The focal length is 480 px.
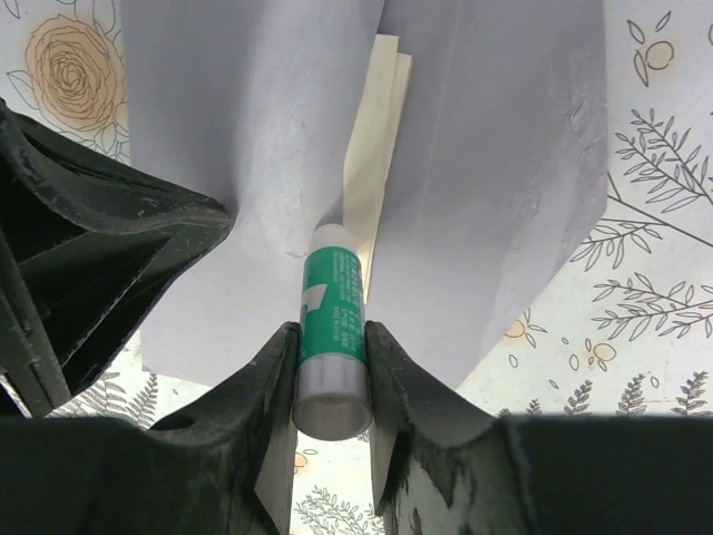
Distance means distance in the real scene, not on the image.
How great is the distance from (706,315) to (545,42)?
108 mm

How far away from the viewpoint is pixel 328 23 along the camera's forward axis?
15.1 cm

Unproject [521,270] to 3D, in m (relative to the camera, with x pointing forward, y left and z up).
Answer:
(0.173, -0.058, -0.001)

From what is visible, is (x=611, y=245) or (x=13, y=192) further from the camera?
(x=611, y=245)

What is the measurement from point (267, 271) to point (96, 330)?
0.223ft

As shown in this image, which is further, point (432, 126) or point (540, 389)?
point (540, 389)

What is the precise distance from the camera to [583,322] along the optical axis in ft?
0.580

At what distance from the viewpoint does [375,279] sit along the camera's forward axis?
18.3 cm

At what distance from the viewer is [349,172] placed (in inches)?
6.62

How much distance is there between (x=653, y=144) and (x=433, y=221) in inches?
2.75

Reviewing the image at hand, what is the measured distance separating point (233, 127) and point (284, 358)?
3.76 inches

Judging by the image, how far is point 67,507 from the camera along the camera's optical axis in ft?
0.095

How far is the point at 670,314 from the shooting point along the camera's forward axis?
0.170 m

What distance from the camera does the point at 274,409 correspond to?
85 mm

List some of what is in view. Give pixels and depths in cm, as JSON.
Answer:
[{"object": "letter", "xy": [377, 146], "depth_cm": 16.3}, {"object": "green-and-white glue stick", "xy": [332, 301], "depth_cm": 13.6}]

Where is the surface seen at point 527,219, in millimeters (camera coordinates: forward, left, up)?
(165, -57, 16)

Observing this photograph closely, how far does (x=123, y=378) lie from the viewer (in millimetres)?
227

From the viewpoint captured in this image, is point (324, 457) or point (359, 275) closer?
point (359, 275)
